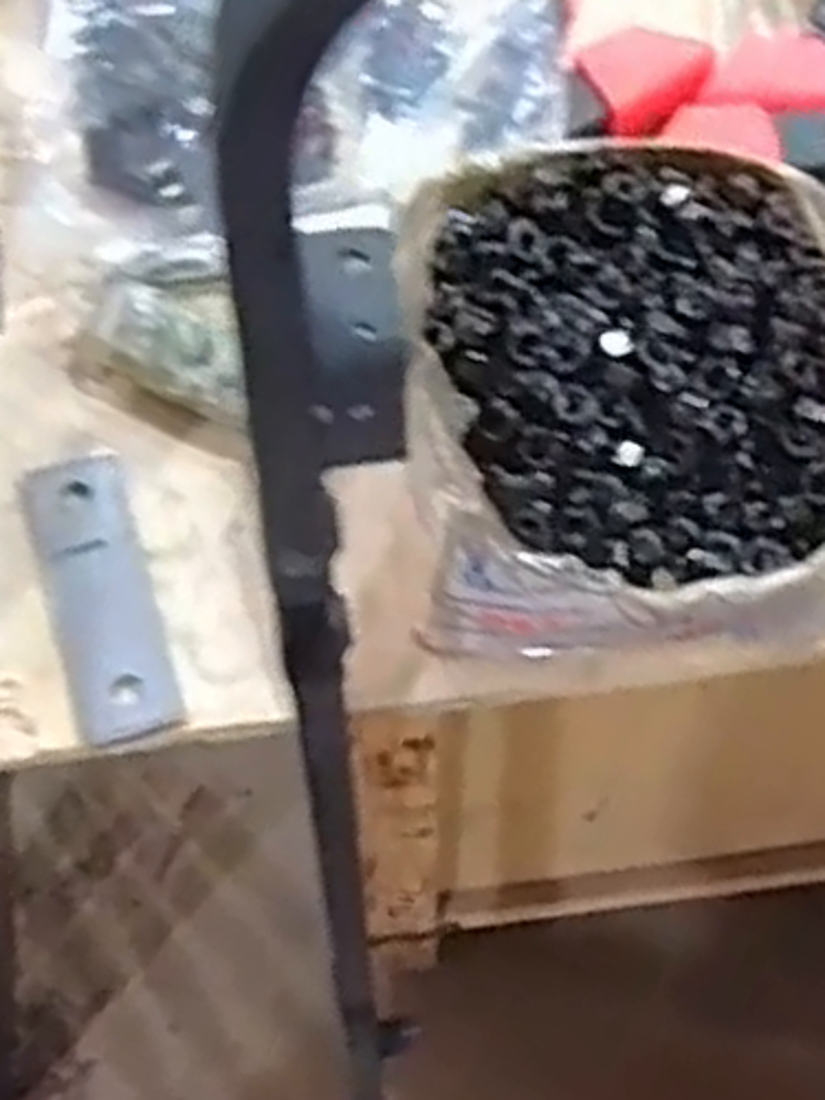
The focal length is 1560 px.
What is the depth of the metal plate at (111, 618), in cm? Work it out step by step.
Edges: (66, 460), (136, 739)
Real size ≈ 9.5 cm
Size in pixels = sqrt((136 - 66)^2 + (739 - 460)^2) = 288 px
Distance from the camera = focal length * real size / size in pixels = 1560 * 9.5 / 288 = 51.5 cm
